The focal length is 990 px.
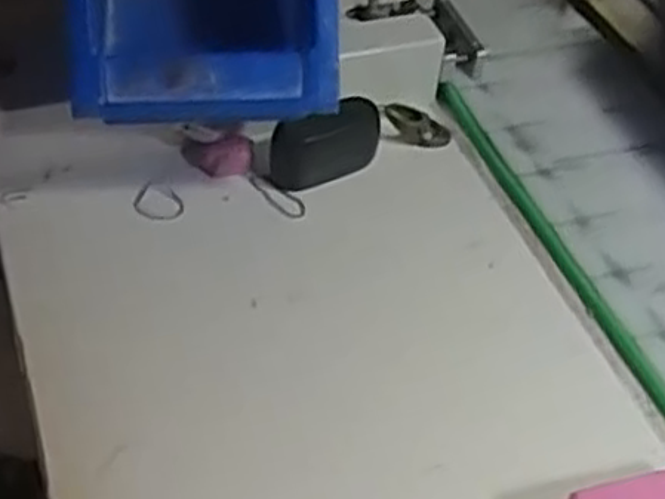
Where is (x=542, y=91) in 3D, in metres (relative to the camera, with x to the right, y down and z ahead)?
(0.121, -0.092, 0.583)

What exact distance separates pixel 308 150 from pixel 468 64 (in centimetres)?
12.3

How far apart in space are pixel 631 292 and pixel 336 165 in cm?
16.3

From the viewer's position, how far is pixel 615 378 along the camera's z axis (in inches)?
17.97

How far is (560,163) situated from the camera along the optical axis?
54.2cm

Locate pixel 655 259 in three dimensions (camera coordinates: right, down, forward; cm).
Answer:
(15.8, 0.5, 49.6)

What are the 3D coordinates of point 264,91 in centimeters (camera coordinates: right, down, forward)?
(-3.2, -7.1, 44.8)

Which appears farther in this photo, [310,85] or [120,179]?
[120,179]

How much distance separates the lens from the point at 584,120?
56.8 centimetres

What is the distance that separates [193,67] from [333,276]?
11.9cm

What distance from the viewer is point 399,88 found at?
0.571 m

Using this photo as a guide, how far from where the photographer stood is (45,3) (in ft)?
2.033

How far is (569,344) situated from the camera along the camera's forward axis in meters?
0.464

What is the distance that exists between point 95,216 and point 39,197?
3.2 cm

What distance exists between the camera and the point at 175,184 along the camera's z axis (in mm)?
520

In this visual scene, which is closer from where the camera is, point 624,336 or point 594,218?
point 624,336

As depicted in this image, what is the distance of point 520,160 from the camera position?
544mm

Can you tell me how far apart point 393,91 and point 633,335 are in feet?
0.652

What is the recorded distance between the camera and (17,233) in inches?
19.75

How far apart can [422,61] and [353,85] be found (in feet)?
0.134
